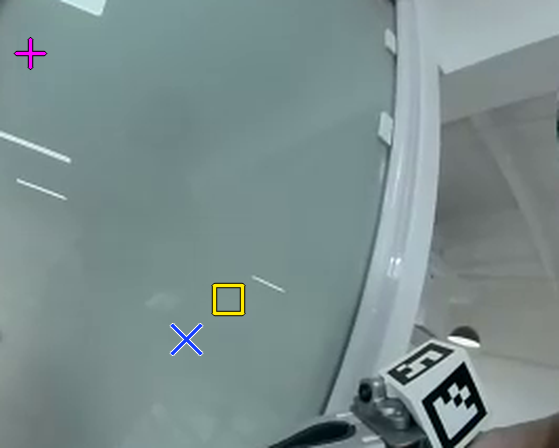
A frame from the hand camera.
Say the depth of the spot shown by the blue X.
48.6 cm.
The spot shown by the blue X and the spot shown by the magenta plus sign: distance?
54.0 cm.
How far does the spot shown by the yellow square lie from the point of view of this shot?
54.5 cm.
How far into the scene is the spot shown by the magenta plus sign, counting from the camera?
39.0 cm.
